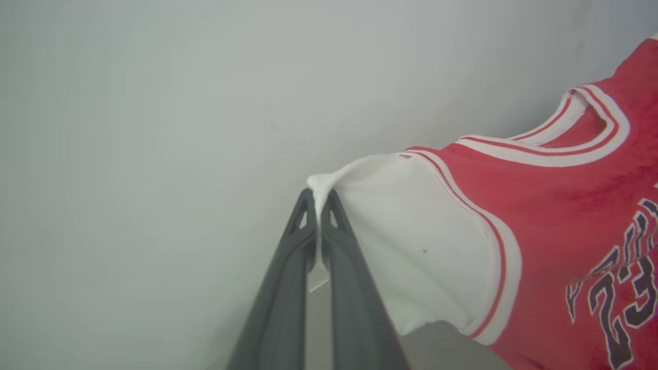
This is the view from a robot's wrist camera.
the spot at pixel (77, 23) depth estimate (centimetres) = 24.1
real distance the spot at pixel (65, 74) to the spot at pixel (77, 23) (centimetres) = 5.5
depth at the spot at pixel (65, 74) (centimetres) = 25.2
